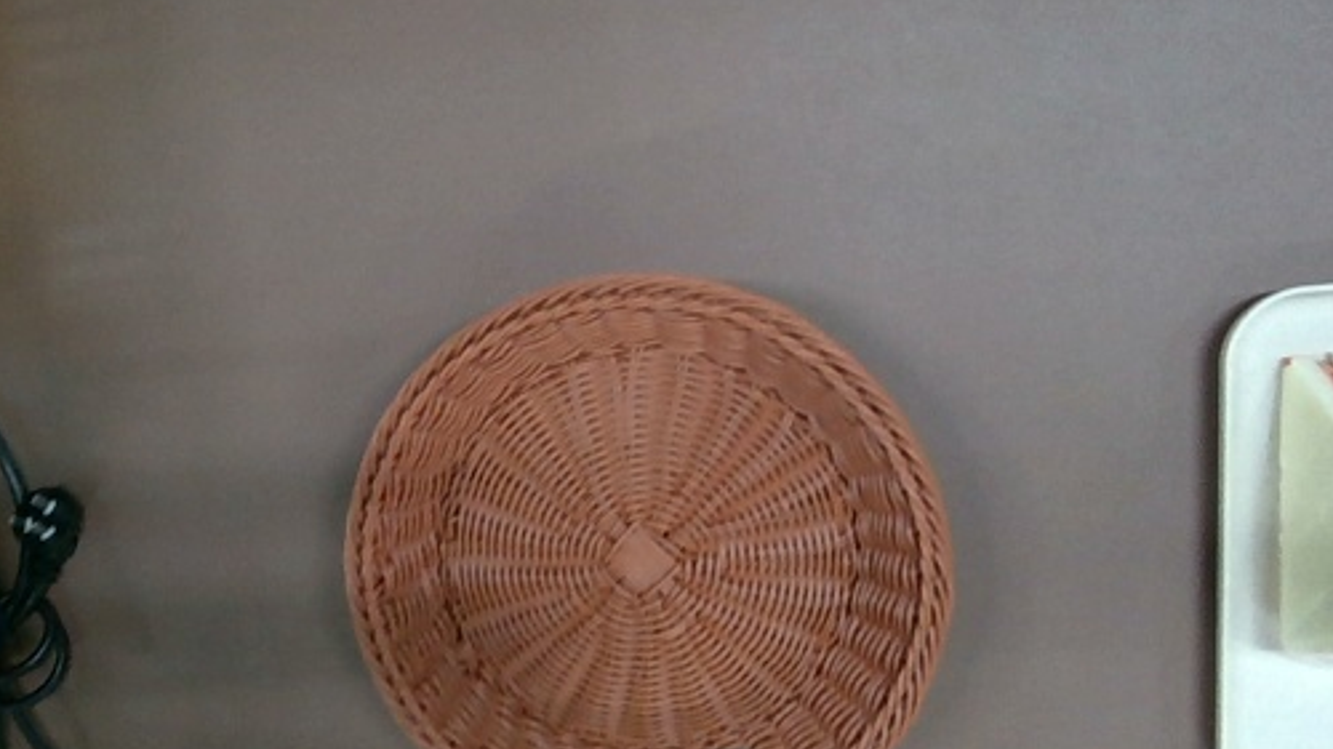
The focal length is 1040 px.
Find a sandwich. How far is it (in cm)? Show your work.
Pixel: (1331, 550)
Edges: (1327, 355), (1327, 654)
Apparent size = 654 - 355 = 299 px
Actual size ≈ 14.6 cm
Distance from the camera = focal length * actual size / apparent size = 1040 * 14.6 / 299 = 50.8 cm
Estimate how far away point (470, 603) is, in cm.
56.4
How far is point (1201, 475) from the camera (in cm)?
50.2
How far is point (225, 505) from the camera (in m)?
0.59
